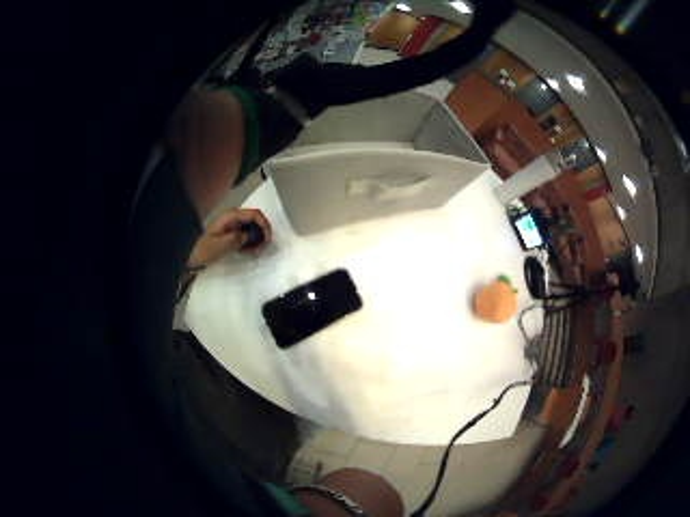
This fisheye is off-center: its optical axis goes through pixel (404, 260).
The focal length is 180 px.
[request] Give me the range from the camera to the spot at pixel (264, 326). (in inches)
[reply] 7.5
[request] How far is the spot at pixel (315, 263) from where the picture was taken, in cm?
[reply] 25.7
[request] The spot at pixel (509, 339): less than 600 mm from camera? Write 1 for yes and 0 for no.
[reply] 1
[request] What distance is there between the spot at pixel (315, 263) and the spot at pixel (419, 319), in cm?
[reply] 19.5
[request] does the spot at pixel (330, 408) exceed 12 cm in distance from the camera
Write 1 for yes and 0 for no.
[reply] 1
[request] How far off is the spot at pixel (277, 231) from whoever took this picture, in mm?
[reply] 234
